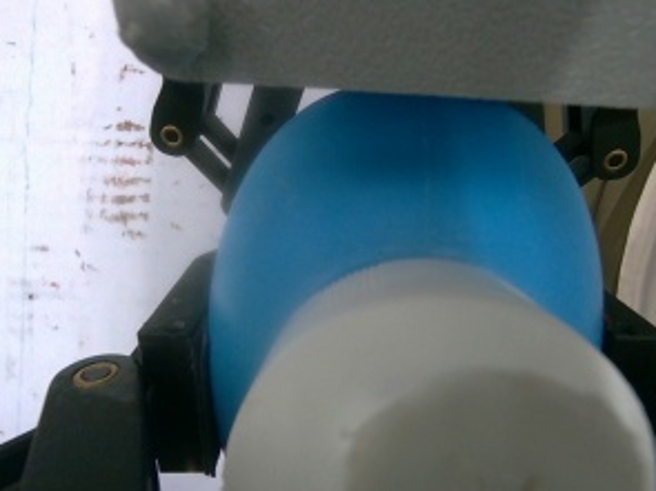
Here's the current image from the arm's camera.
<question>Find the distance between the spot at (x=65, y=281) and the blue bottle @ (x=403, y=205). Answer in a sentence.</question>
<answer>That's roughly 29.3 cm.</answer>
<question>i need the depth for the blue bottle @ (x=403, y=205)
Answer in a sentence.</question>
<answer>It's about 7.4 cm away.</answer>
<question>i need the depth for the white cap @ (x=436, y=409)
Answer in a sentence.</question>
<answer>I'd say 5.1 cm.</answer>
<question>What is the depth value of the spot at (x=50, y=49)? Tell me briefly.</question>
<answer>29.3 cm or so.</answer>
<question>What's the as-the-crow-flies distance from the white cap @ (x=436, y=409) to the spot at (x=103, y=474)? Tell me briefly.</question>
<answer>Straight line: 4.2 cm.</answer>
